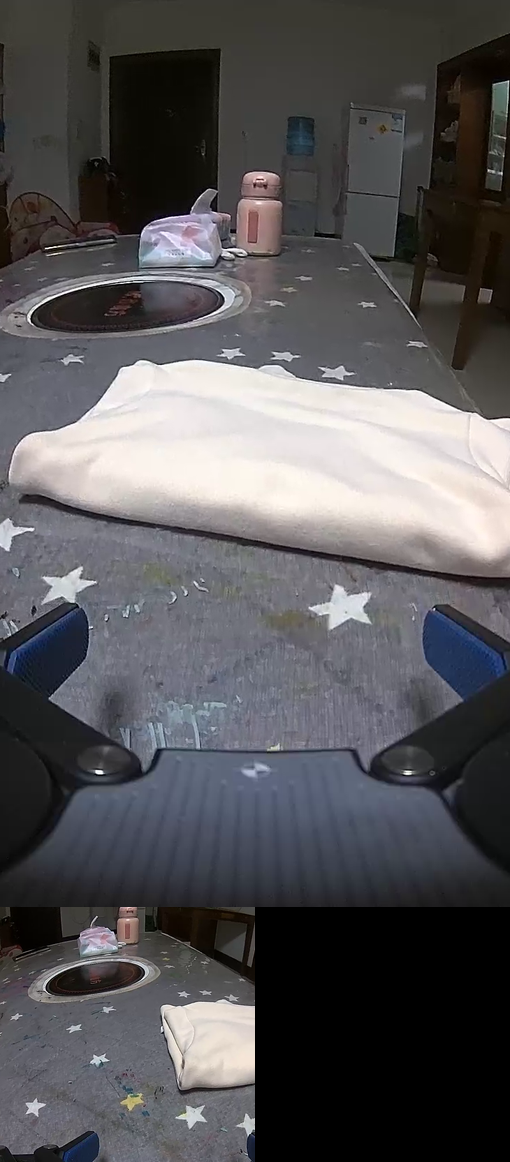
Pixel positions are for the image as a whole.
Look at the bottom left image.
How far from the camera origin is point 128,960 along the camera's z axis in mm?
634

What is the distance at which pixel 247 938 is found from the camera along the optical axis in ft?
7.329

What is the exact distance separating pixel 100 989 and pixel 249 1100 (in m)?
0.360

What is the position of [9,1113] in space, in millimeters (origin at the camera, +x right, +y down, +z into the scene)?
(-132, 77, 216)

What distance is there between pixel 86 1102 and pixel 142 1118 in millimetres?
59

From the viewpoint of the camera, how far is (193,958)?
2.069 ft

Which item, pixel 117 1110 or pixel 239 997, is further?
pixel 239 997

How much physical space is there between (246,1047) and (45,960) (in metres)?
0.724

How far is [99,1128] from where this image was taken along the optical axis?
0.195 m

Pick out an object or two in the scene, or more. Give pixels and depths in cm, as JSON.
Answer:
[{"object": "table", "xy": [17, 1052], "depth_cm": 30.9}]

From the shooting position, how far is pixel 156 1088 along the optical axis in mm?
230

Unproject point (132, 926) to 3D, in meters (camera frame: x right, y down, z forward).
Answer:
(0.002, -0.395, 0.777)

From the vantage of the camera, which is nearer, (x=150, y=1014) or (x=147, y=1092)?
(x=147, y=1092)

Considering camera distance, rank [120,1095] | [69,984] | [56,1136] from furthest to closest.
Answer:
[69,984], [120,1095], [56,1136]

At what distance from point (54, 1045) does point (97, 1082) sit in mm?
102

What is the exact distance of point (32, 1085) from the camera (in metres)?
0.248

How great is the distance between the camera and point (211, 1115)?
19.5 centimetres

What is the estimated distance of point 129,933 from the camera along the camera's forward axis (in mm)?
789
